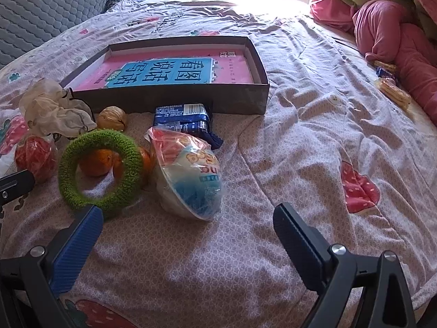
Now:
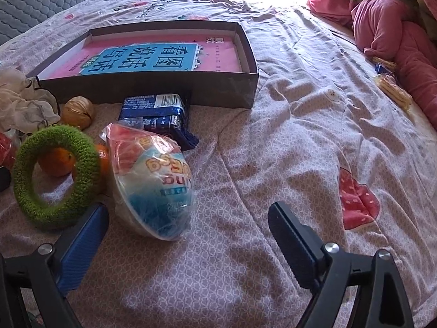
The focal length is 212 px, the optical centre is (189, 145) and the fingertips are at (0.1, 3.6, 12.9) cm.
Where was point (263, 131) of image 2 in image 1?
[276, 132]
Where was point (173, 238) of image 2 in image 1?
[208, 218]
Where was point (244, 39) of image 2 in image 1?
[254, 52]
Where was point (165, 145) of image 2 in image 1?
[199, 143]
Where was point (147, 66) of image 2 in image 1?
[169, 80]
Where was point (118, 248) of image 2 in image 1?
[159, 232]
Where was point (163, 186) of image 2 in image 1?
[201, 174]
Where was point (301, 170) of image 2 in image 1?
[309, 163]
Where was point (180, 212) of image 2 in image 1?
[214, 195]
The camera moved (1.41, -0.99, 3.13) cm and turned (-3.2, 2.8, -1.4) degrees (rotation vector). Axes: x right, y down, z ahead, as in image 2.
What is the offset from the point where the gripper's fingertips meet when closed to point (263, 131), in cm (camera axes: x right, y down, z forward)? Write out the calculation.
Match in image 1: (276, 132)
Lens distortion: small
Corrected for the turn = (276, 132) rotated by (3.2, -2.8, 1.4) degrees = (265, 122)
Parallax in y = 122 − 131 = -9 px, too small to triangulate
Depth by eye ≈ 17.3 cm
Right of the camera ≈ 6.4 cm
Down from the camera ≈ -1.2 cm
From the fingertips = (right, down, depth) − fingertips = (6.4, -1.2, 17.3) − (0.1, 3.6, 12.9) = (6.3, -4.8, 4.4) cm
Between the fingers? no
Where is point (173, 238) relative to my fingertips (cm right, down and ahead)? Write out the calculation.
Match in image 1: (208, 218)
Lens distortion: too large to triangulate
Depth by eye ≈ 11.2 cm
Right of the camera ≈ -0.9 cm
Down from the camera ≈ 5.2 cm
From the fingertips = (right, down, depth) − fingertips = (-0.9, 5.2, 11.2) − (0.1, 3.6, 12.9) = (-1.0, 1.6, -1.7) cm
Between the fingers? maybe
